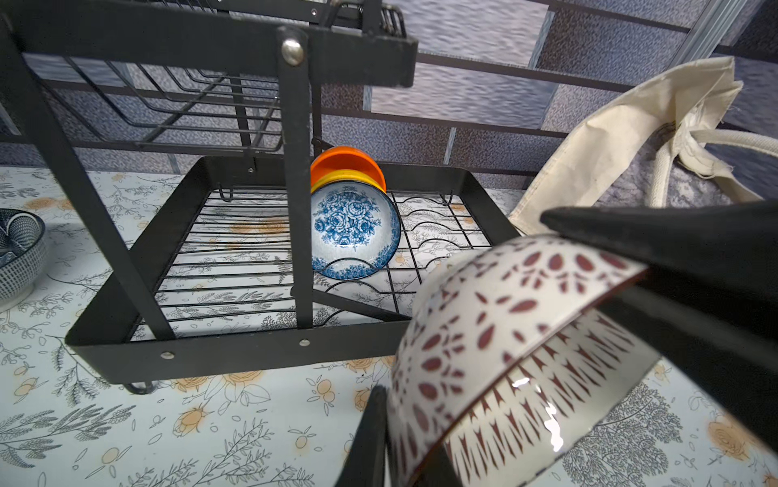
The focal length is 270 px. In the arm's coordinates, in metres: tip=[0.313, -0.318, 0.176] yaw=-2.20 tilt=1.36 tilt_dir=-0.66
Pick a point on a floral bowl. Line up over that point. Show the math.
Floral bowl: pixel (350, 227)
Where the gripper would land: (393, 396)
Offset right in the picture ~ -0.036 m
Offset up in the picture ~ 0.220 m
Picture right, in the arm's axes = (cos(yaw), sin(yaw)) = (cos(-2.20), sin(-2.20)) = (-0.589, -0.808)
Picture up, in the arm's axes = (-sin(yaw), cos(yaw)) = (0.808, -0.589)
Move = offset right * picture right + offset up * picture up = -0.036 * (-0.589, -0.808) + 0.220 * (0.808, -0.589) = (0.199, -0.100) m
Goal = tip + move = (0.313, -0.318) + (0.199, -0.100) = (0.512, -0.418) m
Distance to move = sqrt(0.199**2 + (-0.100)**2) = 0.223 m
Already lined up (within 0.02 m)? 0.223 >= 0.02, so no
